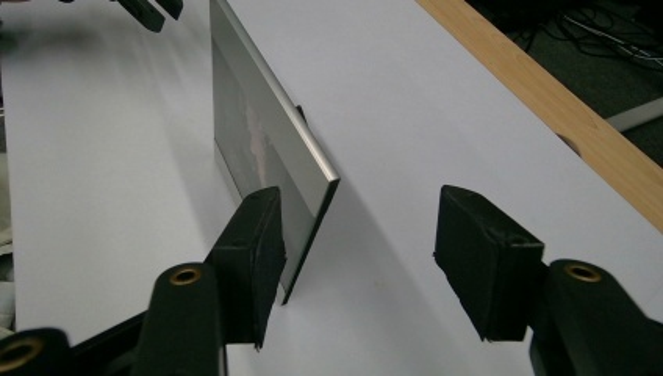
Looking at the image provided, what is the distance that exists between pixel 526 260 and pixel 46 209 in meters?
0.365

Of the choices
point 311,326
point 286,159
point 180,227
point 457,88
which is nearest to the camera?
point 286,159

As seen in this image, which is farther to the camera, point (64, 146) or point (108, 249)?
point (64, 146)

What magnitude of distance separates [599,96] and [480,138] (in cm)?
145.0

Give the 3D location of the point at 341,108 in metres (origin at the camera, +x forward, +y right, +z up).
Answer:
(0.365, 0.011, 0.085)

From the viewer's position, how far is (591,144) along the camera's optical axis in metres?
0.378

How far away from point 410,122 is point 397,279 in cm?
16.8

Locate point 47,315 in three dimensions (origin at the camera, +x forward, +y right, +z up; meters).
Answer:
(0.251, -0.210, -0.095)

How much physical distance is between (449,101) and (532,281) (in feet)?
1.120

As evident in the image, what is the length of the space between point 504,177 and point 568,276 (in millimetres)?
294

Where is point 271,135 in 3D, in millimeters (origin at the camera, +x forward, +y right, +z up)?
(185, -32, 28)

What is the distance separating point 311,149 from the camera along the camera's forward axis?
146mm

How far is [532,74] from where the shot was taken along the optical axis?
1.415ft

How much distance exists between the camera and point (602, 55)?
1.526m

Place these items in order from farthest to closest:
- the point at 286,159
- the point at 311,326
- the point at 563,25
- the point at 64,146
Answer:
the point at 563,25
the point at 64,146
the point at 311,326
the point at 286,159

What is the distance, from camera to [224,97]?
0.249m

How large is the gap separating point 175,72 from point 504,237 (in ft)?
1.324

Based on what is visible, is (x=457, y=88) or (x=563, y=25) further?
(x=563, y=25)

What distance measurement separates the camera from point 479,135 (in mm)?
354

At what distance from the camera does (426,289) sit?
0.271 meters

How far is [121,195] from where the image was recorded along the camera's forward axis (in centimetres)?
30.3

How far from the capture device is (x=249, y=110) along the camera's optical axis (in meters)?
0.207

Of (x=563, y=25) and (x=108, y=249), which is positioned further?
(x=563, y=25)
